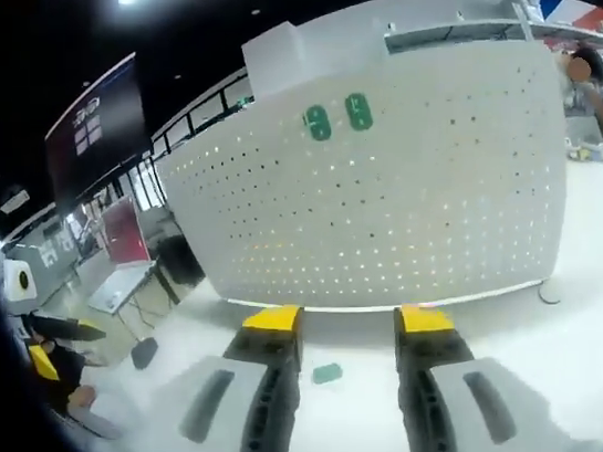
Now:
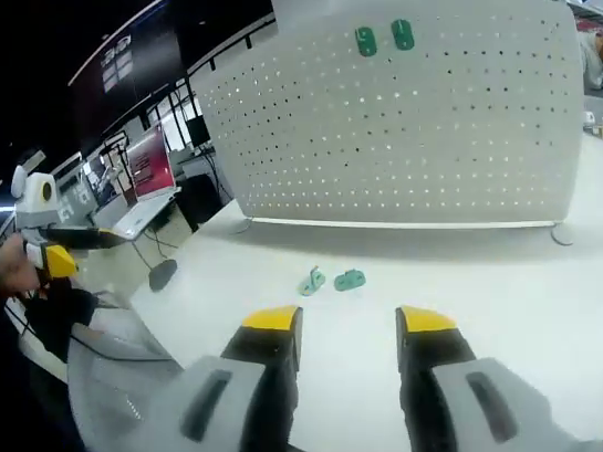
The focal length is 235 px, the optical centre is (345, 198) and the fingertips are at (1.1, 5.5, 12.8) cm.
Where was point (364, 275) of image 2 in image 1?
[341, 368]
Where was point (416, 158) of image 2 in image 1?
[386, 230]
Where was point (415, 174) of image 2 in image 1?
[386, 246]
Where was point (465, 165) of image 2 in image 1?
[438, 230]
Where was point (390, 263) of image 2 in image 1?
[368, 350]
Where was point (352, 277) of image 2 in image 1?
[330, 371]
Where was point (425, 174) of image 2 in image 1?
[397, 245]
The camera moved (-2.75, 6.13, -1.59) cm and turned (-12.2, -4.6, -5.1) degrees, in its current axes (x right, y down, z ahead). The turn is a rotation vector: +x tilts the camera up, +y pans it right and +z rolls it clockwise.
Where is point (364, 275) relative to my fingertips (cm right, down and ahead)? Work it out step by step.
In image 1: (341, 368)
Lens distortion: too large to triangulate
Depth: about 32.7 cm
Right of the camera: about 2.8 cm
Down from the camera: about 11.1 cm
From the fingertips = (right, down, depth) - fingertips = (2.8, 11.1, 32.7) - (1.1, 5.5, 12.8) = (1.7, 5.6, 19.9) cm
Would the fingertips close on that exact spot? no
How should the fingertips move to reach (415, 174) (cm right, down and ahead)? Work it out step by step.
In image 1: (386, 246)
Lens distortion: too large to triangulate
Depth: about 34.8 cm
Right of the camera: about 10.8 cm
Down from the camera: about -3.8 cm
From the fingertips = (right, down, depth) - fingertips = (10.8, -3.8, 34.8) - (1.1, 5.5, 12.8) = (9.7, -9.3, 22.0) cm
Would the fingertips close on that exact spot? no
